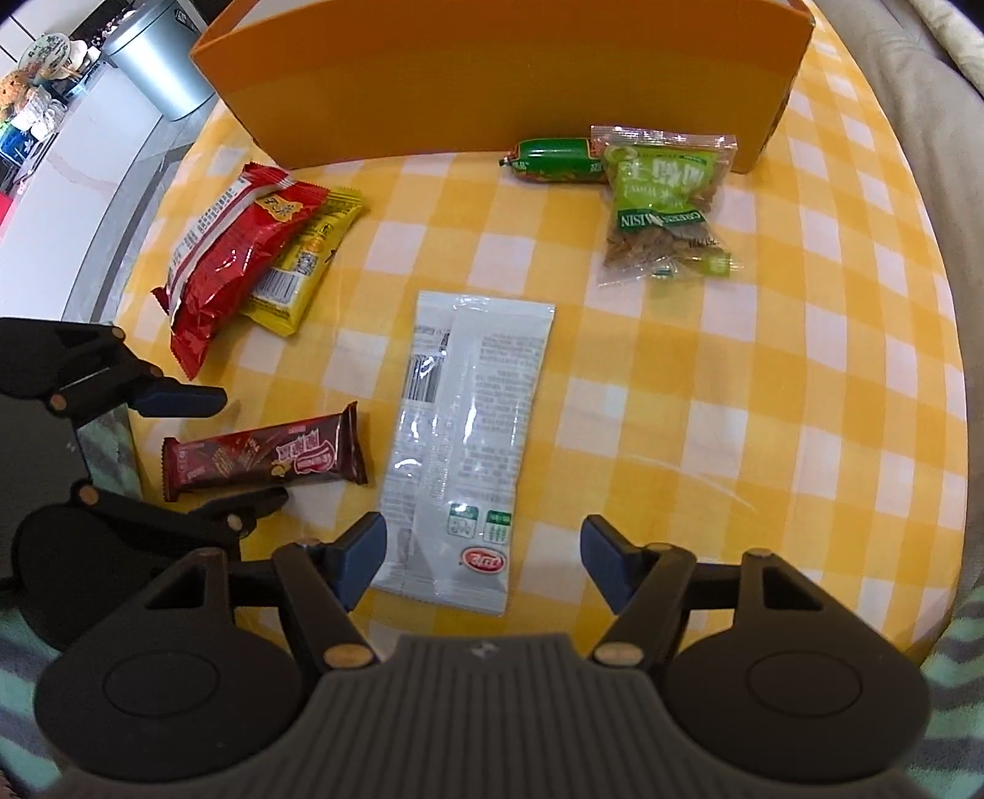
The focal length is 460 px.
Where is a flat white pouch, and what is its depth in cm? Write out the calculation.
Position in the image: (461, 442)
Edge pixels: (435, 603), (485, 297)
Span in pixels = sqrt((485 - 435)^2 + (603 - 297)^2) = 310 px
Physical span ≈ 13.6 cm
Distance = focal length * physical span / span in pixels = 460 * 13.6 / 310 = 20.2 cm
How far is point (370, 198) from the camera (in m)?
0.233
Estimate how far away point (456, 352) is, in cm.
19.6
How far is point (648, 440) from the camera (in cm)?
18.6
